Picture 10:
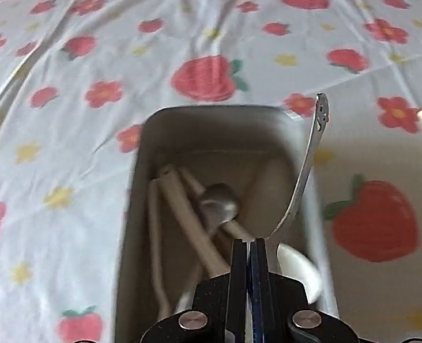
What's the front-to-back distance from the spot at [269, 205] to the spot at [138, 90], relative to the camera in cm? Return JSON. {"value_cm": 9.1}
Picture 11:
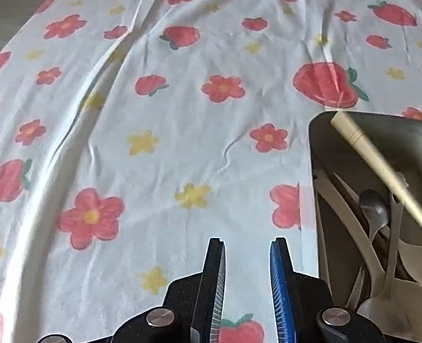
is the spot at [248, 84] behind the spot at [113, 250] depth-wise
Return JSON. {"value": true}
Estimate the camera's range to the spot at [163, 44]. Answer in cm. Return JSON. {"value_cm": 42.1}
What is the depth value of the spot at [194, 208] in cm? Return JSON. {"value_cm": 28.0}
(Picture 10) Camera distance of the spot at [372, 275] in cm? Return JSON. {"value_cm": 23.9}
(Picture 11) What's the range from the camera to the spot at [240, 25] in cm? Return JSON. {"value_cm": 44.2}
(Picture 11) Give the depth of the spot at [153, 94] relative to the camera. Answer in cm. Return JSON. {"value_cm": 36.4}
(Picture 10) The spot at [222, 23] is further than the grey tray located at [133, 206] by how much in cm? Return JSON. {"value_cm": 21.6}
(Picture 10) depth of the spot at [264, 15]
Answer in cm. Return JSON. {"value_cm": 46.2}
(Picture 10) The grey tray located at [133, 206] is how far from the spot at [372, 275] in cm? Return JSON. {"value_cm": 18.0}
